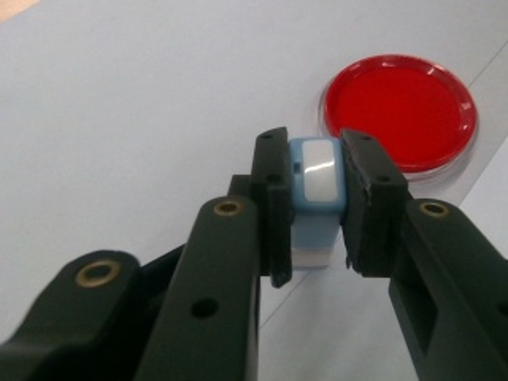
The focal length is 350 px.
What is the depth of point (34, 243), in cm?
16.7
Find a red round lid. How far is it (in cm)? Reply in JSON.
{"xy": [397, 99], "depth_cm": 18.1}
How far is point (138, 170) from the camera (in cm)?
18.4
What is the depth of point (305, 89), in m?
0.20
